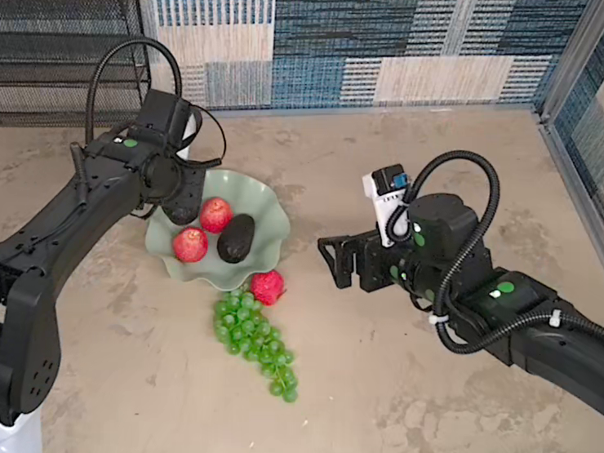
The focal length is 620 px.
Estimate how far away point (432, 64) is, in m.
1.199
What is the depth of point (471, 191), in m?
1.118
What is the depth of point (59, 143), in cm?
119.3
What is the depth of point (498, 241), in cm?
103.7
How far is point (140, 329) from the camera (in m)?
0.947
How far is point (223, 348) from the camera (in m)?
0.911
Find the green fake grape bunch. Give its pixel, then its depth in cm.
(240, 322), 90.3 cm
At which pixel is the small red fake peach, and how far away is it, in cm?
(268, 287), 93.7 cm
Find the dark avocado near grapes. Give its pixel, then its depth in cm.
(234, 242), 98.9 cm
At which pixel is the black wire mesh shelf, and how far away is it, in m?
(19, 33), 1.126 m
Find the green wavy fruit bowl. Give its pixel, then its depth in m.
(246, 195), 1.047 m
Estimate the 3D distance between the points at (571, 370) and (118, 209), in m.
0.448
